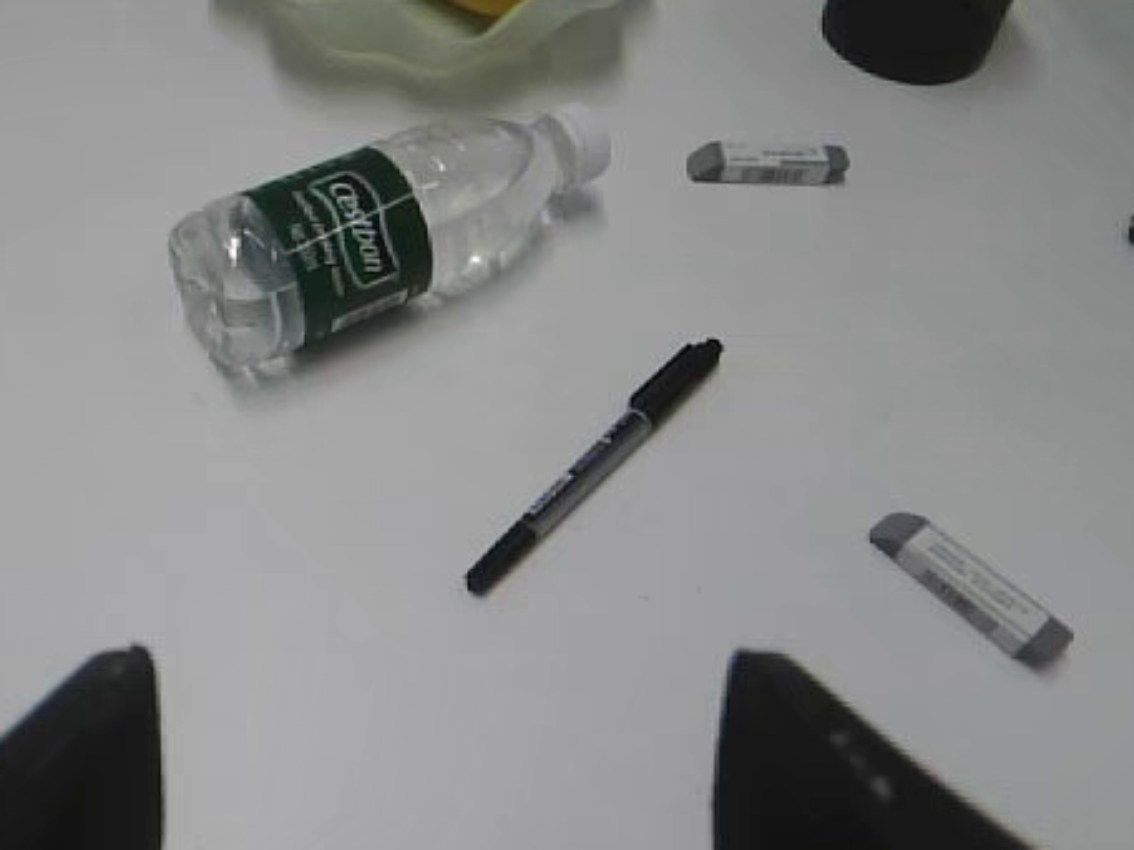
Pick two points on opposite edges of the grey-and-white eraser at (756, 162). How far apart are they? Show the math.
Physical size ~ 6.6 cm
Edge pixels: (687, 161), (848, 165)
Size in the image = sqrt((848 - 687)**2 + (165 - 161)**2) = 161 px
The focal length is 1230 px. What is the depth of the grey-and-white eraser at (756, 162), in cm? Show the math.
Depth = focal length * physical size / size in the image = 1230 * 6.6 / 161 = 50.4 cm
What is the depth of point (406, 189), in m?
0.434
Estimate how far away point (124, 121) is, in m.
0.536
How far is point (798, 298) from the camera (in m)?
0.486
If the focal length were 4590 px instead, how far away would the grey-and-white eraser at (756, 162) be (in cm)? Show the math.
Depth = focal length * physical size / size in the image = 4590 * 6.6 / 161 = 188.2 cm
